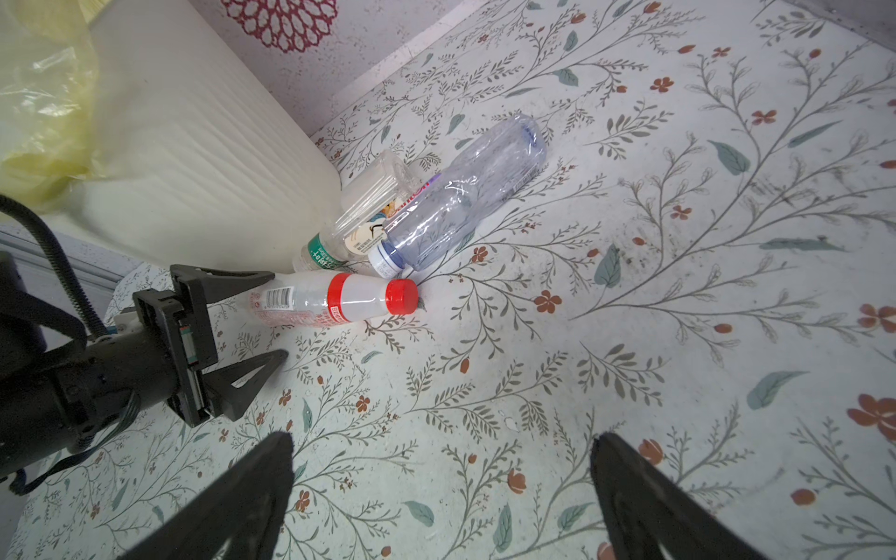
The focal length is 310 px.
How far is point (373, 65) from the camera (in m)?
0.55
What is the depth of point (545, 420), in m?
0.21
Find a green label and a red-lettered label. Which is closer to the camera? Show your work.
Green label: at (318, 253), depth ≈ 33.7 cm
Red-lettered label: at (334, 292), depth ≈ 29.0 cm
Comparison: 29.0 < 33.7
Answer: red-lettered label
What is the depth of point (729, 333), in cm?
18.3
